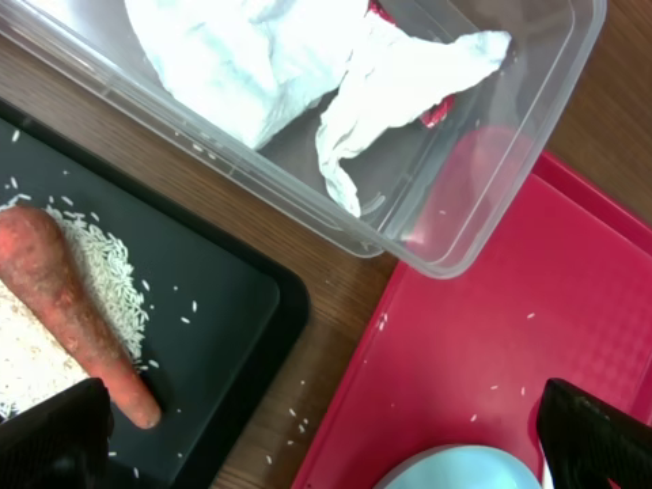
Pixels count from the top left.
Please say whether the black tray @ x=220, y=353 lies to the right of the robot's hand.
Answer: nope
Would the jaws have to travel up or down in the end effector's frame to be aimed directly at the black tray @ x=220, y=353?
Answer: For pointing at the black tray @ x=220, y=353, the required vertical shift in the gripper frame is down.
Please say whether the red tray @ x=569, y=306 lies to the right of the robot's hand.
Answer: yep
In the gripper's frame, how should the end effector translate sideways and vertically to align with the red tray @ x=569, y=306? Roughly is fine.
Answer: The in-plane displacement from the gripper axis to the red tray @ x=569, y=306 amounts to 205 mm to the right and 138 mm down.
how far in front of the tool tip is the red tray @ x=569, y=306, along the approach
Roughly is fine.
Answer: The forward offset of the red tray @ x=569, y=306 from the gripper's fingertips along the gripper's axis is 241 mm.
